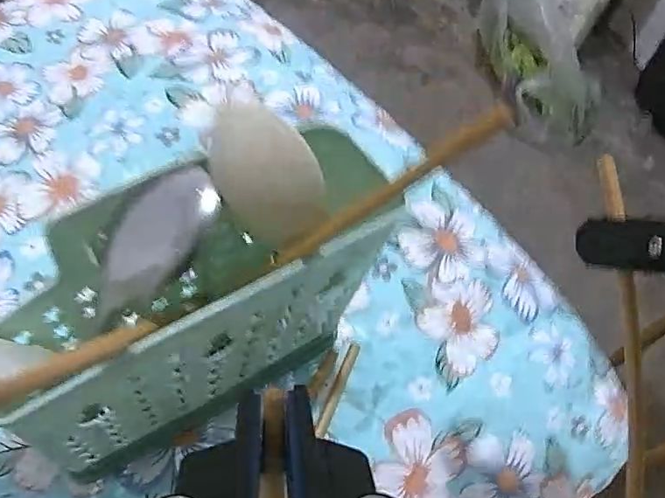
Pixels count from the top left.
If the white spoon near (264, 171) were turned to face toward the grey spoon near (150, 241), which way would it face in the image, right or left?
=> left
If you flipped this picture across its horizontal axis, on which side of the grey spoon near (150, 241) would the white spoon near (264, 171) be: right or left?
=> right
